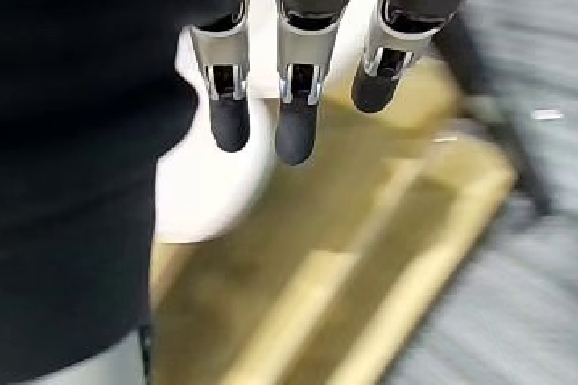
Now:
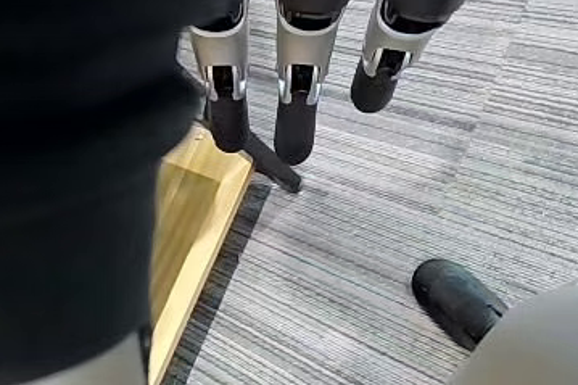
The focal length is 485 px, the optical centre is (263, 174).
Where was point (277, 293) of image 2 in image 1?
[508, 332]
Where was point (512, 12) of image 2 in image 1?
out of view
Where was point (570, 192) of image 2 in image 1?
out of view
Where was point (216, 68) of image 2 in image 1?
on the gripper
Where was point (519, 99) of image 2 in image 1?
out of view
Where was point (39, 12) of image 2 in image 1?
on the gripper
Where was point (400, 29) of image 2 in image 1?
on the gripper
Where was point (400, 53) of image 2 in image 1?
on the gripper
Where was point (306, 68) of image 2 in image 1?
on the gripper
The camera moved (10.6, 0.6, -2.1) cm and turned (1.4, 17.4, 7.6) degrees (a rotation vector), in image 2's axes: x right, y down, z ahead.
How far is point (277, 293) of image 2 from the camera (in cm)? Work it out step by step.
Match in image 1: (508, 332)
Lens distortion: small
With the camera's turn undone = (508, 332) rotated by (-1.4, -17.4, -7.6) degrees = (362, 307)
Shift in x = 362 − 277 = 85 px
Pixels from centre = 362 − 263 = 99 px
Depth = (focal length × move right − pixels from centre × move ahead) ÷ shift = (485 × 10.6 − 99 × (-2.1)) ÷ 85 = (5141 − (-207.9)) ÷ 85 = 5348.9 ÷ 85 = 62.9 cm
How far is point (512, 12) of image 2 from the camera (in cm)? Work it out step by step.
Match in image 1: out of view, so can't triangulate
Estimated depth ≈ 61.4 cm
